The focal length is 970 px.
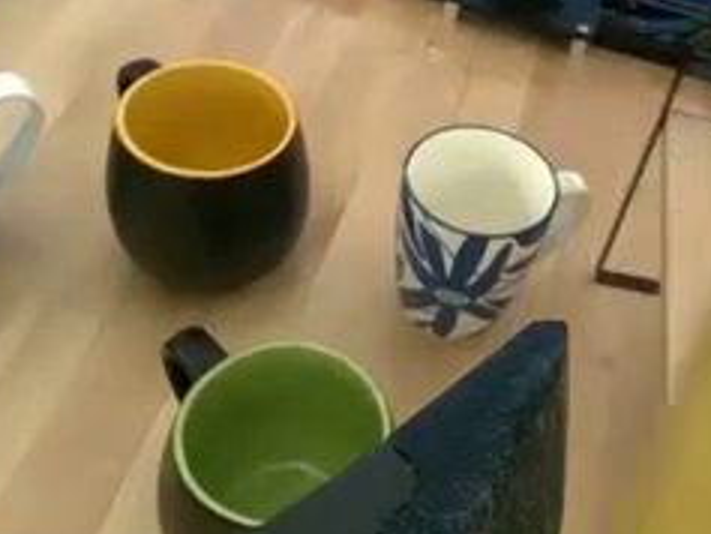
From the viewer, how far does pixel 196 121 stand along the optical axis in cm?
55.6

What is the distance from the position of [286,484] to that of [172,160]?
0.18 m

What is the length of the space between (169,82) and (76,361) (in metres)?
0.15

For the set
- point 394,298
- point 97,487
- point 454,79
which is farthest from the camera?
point 454,79

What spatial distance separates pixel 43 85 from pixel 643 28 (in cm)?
45.1

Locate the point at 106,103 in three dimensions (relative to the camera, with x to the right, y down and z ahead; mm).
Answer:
(-158, -109, 688)

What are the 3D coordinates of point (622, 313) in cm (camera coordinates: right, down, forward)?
(17.2, 3.1, 61.5)

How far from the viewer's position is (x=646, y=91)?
759mm

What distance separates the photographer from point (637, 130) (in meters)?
0.73

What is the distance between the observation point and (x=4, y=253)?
23.84 inches

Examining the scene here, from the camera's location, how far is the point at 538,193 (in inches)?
20.73

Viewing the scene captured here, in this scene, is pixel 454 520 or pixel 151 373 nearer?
pixel 454 520

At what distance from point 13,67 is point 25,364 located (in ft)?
0.77

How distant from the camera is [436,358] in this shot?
1.913ft

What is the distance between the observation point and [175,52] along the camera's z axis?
72.7cm

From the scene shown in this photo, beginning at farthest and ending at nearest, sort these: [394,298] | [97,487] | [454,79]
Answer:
1. [454,79]
2. [394,298]
3. [97,487]

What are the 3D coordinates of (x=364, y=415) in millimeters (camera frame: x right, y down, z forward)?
(6, 65, 448)

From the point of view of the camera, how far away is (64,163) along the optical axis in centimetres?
65.2

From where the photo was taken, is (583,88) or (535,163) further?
(583,88)

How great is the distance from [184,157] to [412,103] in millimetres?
217

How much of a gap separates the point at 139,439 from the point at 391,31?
0.38 meters

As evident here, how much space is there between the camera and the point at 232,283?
57.1cm
